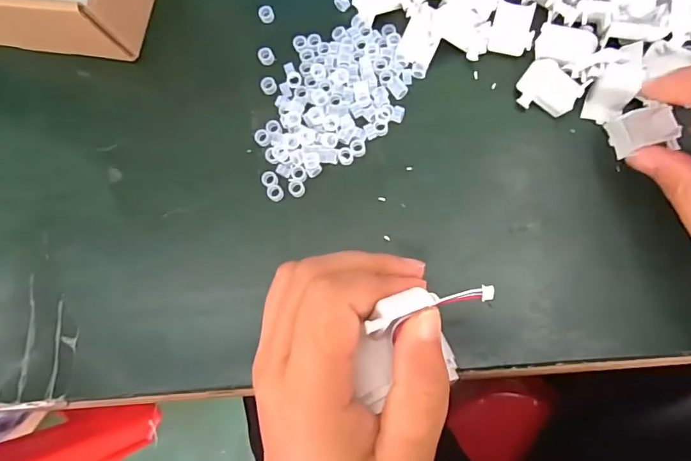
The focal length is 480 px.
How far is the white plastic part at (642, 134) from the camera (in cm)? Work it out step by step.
Edges: (609, 145), (676, 119)
Actual size ≈ 3.8 cm
Apparent size = √((676 − 609)² + (145 − 119)²) = 72 px
Depth = focal length × actual size / apparent size = 480 × 3.8 / 72 = 25.3 cm
